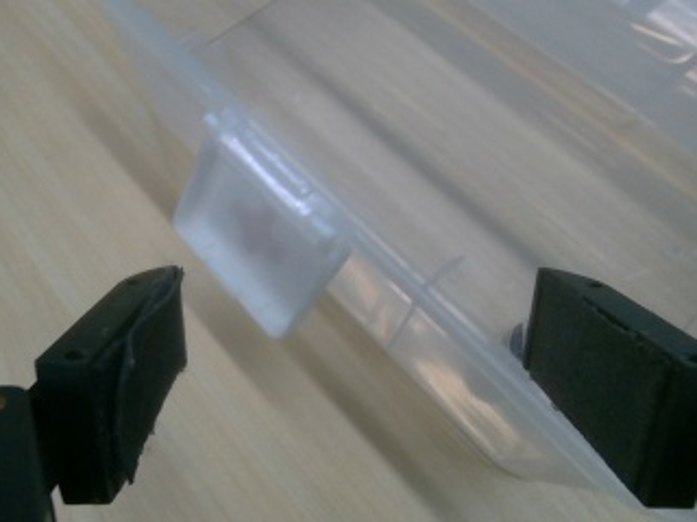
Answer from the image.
<question>Given the point at column 495, row 85 and the latch at column 264, row 233, return the one farther from the camera.</question>
<answer>The point at column 495, row 85</answer>
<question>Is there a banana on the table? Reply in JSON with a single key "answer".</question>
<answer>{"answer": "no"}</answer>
<question>Find the depth of the point at column 314, row 309.</question>
<answer>23.5 cm</answer>
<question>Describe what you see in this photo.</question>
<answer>A clear plastic container with a flap on its near side sits on a light surface with a wood-like grain. Two black gripper fingers come in from the left and right edges, and the picture is a little blurry.</answer>
<question>How far does the point at column 35, row 309 lie from the point of view of this shot?</question>
<answer>22.4 cm</answer>
<question>I'm wondering how far the latch at column 264, row 233 is from the point at column 495, row 85.</question>
<answer>19.6 cm</answer>
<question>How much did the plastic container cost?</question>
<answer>The photo doesn't show what the container cost, so I can't tell.</answer>
